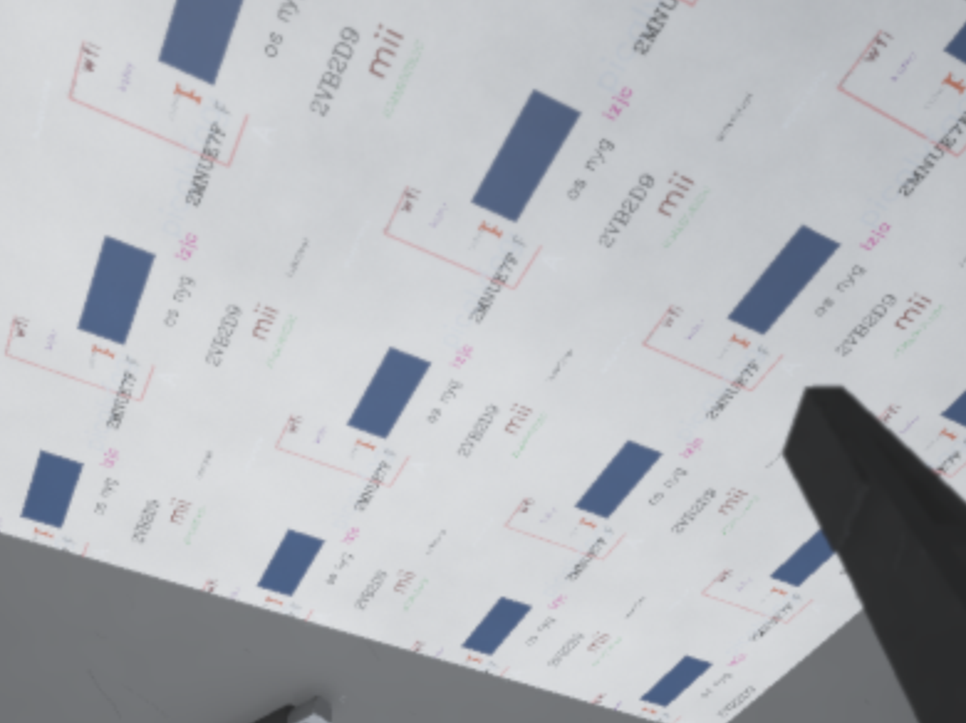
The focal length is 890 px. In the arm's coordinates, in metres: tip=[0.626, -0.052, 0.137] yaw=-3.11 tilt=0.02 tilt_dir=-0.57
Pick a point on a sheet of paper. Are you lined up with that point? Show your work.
Sheet of paper: at (412, 209)
Going straight down, the gripper lands at: (398, 117)
Offset right in the picture ≈ 0.003 m
Offset up in the picture ≈ -0.018 m
Picture right, in the arm's axes = (cos(yaw), sin(yaw)) = (cos(-3.11), sin(-3.11)) = (-1.000, -0.032)
Picture up, in the arm's axes = (-sin(yaw), cos(yaw)) = (0.032, -1.000)
Move = offset right × picture right + offset up × picture up = 0.003 × (-1.000, -0.032) + (-0.018) × (0.032, -1.000) = (-0.004, 0.018) m
Goal = tip + move = (0.626, -0.052) + (-0.004, 0.018) = (0.622, -0.034) m
Distance to move = √((-0.004)² + 0.018²) = 0.018 m
Lined up (within 0.02 m)? 0.018 < 0.02, so yes
